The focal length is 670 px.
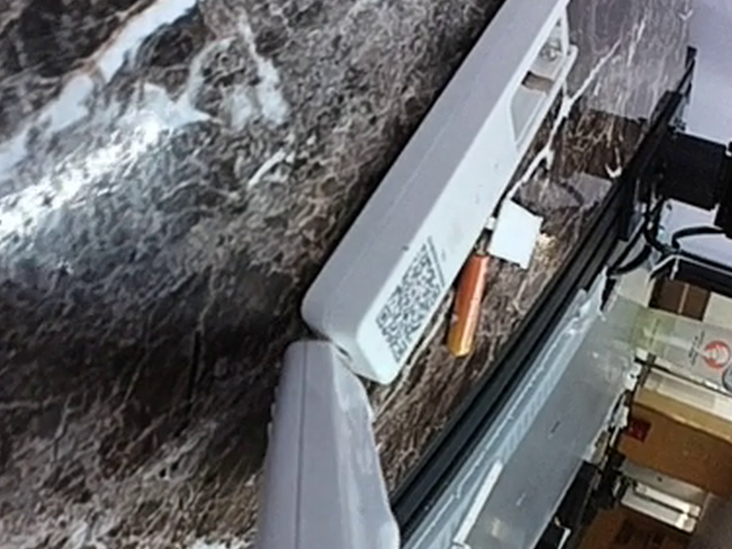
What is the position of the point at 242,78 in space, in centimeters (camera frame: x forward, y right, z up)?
(13.0, -2.5, 4.0)

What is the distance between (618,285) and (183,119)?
1.810ft

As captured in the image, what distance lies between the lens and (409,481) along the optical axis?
0.295 meters

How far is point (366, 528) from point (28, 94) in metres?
0.082

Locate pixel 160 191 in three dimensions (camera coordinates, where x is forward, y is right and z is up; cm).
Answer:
(12.2, -3.9, 1.6)

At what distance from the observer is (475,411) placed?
343 mm

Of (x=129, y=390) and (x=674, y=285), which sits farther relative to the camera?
(x=674, y=285)

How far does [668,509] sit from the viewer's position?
15.560 ft

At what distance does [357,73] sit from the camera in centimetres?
16.2

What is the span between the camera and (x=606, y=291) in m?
0.570

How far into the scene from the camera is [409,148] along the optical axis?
0.185 m

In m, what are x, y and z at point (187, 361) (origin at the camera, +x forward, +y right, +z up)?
(0.144, -0.039, -0.019)

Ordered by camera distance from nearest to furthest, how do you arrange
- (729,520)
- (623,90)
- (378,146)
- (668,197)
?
(378,146) → (623,90) → (668,197) → (729,520)

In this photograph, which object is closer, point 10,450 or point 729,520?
point 10,450

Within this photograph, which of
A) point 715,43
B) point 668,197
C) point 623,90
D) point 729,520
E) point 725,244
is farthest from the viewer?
point 729,520

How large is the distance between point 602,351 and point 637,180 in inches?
8.46

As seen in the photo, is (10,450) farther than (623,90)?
No

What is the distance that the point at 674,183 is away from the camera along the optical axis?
54.5cm

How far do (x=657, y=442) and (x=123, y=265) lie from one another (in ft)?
18.174

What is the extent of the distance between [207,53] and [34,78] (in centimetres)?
3.7

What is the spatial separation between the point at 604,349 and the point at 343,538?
638 mm

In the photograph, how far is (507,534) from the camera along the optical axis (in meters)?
0.551

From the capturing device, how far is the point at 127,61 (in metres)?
0.105
